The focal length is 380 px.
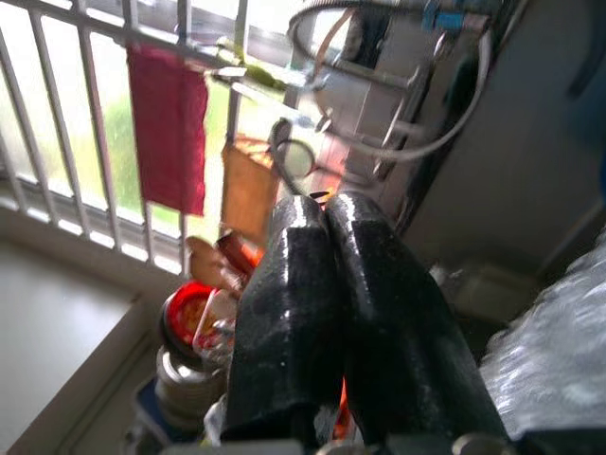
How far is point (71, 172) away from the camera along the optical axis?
91.0 cm

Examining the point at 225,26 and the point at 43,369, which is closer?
the point at 225,26

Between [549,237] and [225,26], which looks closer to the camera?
[549,237]

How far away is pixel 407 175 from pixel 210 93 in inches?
15.38

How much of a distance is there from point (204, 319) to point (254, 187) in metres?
0.310

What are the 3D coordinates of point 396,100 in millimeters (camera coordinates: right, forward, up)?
(138, 550, 174)

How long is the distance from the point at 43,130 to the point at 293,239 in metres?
1.076

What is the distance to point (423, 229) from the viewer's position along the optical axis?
1.917ft

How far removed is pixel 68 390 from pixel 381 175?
890mm

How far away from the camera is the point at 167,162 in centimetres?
77.3

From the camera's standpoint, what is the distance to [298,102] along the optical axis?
0.560 m

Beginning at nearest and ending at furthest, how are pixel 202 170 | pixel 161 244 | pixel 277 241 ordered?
1. pixel 277 241
2. pixel 202 170
3. pixel 161 244

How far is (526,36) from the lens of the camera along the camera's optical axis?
15.90 inches

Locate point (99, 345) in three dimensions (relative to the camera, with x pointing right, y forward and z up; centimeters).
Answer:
(-52.3, 94.3, -32.6)

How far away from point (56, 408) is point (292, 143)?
32.64 inches

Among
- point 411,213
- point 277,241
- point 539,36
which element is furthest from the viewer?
point 411,213

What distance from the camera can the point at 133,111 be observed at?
72.9cm

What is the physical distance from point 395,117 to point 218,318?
53.7cm

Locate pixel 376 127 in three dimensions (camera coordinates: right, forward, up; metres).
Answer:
(0.114, 0.582, 0.143)

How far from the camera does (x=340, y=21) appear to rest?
47.6cm

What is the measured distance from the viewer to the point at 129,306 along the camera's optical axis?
1.033 m

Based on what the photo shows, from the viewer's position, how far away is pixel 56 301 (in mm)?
991
